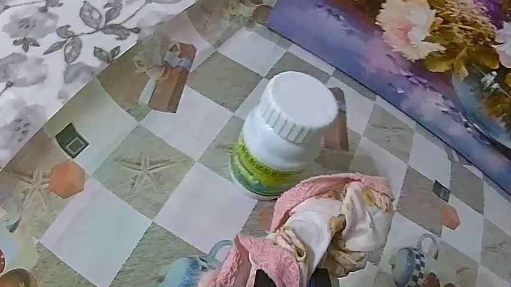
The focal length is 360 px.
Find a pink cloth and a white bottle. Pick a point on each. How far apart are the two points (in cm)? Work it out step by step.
Pink cloth: at (322, 226), depth ≈ 11.8 cm
White bottle: at (283, 138), depth ≈ 23.5 cm
Gap in the image plane ≈ 4.8 cm
Depth gap = 23.5 − 11.8 = 11.7 cm
Distance = √(gap in the image plane² + depth gap²) = √(4.8² + 11.7²) = 12.6 cm
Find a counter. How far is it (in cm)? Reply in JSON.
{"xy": [125, 208], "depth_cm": 25.6}
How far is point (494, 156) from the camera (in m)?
0.426
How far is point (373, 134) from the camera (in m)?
0.395
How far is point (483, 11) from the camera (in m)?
0.327
